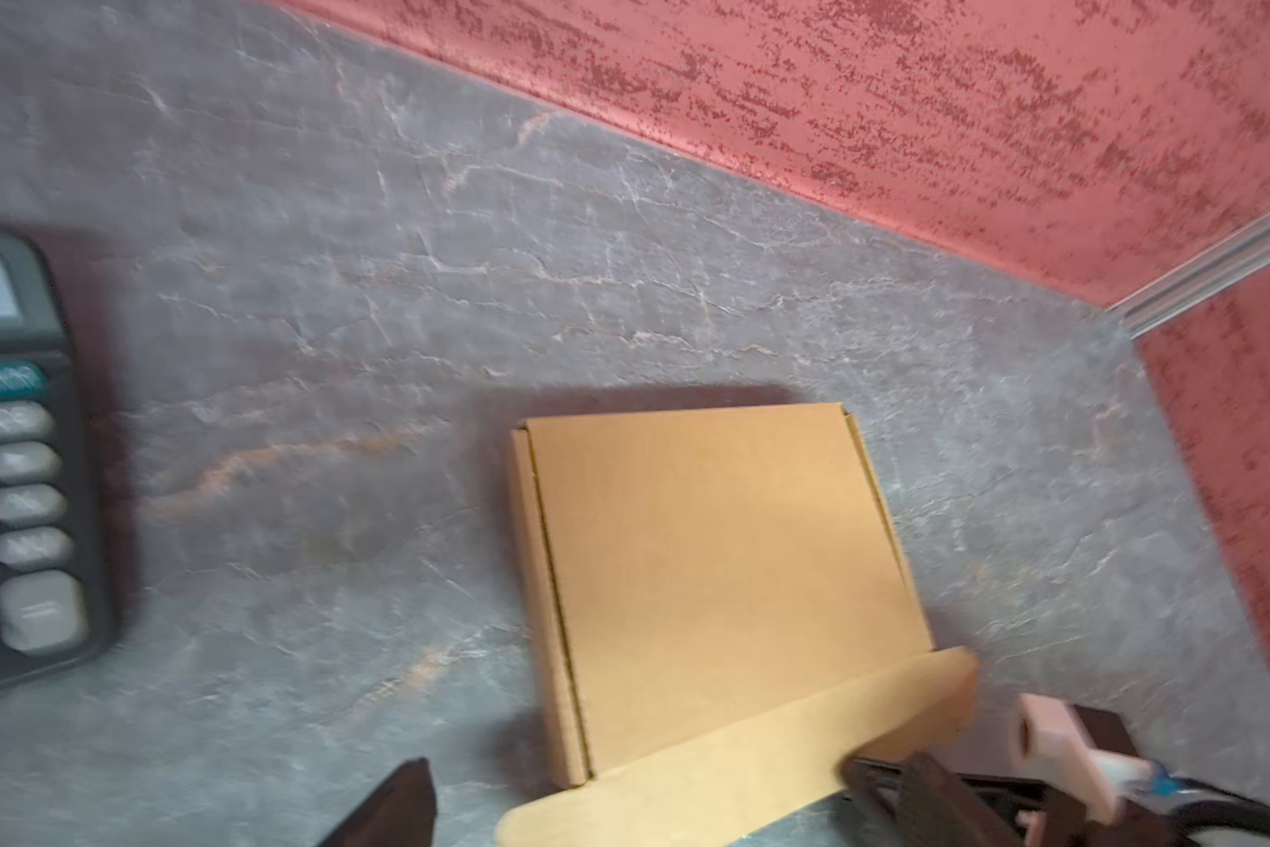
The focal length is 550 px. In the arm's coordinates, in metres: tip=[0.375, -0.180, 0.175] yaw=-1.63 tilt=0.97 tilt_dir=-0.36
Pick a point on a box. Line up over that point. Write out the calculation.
Box: pixel (733, 635)
Going straight down, the gripper lands at: (504, 771)
Error right in the image ≈ 0.088 m
Error up in the image ≈ 0.051 m
Image right, in the arm's axes = (cos(yaw), sin(yaw)) = (cos(-1.63), sin(-1.63)) = (-0.059, -0.998)
Image up, in the arm's axes = (-sin(yaw), cos(yaw)) = (0.998, -0.059)
Move = error right * image right + error up * image up = 0.088 * (-0.059, -0.998) + 0.051 * (0.998, -0.059) = (0.046, -0.091) m
Goal = tip + move = (0.375, -0.180) + (0.046, -0.091) = (0.421, -0.271) m
Distance to move = sqrt(0.046^2 + (-0.091)^2) = 0.102 m
Lined up before the move (within 0.02 m)? 0.102 >= 0.02, so no
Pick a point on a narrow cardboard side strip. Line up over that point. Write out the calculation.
Narrow cardboard side strip: pixel (592, 840)
Going straight down, the gripper lands at: (504, 771)
Error right in the image ≈ 0.027 m
Error up in the image ≈ -0.020 m
Image right, in the arm's axes = (cos(yaw), sin(yaw)) = (cos(-1.63), sin(-1.63)) = (-0.059, -0.998)
Image up, in the arm's axes = (-sin(yaw), cos(yaw)) = (0.998, -0.059)
Move = error right * image right + error up * image up = 0.027 * (-0.059, -0.998) + (-0.020) * (0.998, -0.059) = (-0.022, -0.026) m
Goal = tip + move = (0.375, -0.180) + (-0.022, -0.026) = (0.353, -0.206) m
Distance to move = sqrt((-0.022)^2 + (-0.026)^2) = 0.034 m
Lined up before the move (within 0.02 m)? 0.034 >= 0.02, so no
